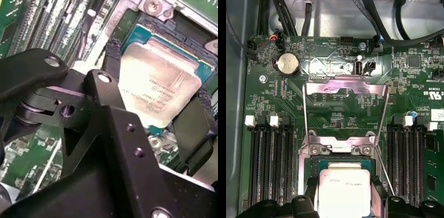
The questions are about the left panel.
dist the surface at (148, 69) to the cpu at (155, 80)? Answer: 7mm
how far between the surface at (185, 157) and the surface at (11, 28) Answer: 103mm
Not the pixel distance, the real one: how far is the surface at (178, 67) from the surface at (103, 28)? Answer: 42mm
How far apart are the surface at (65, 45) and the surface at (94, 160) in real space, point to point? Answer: 88mm
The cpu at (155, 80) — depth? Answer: 143mm
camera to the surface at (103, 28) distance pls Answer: 145mm
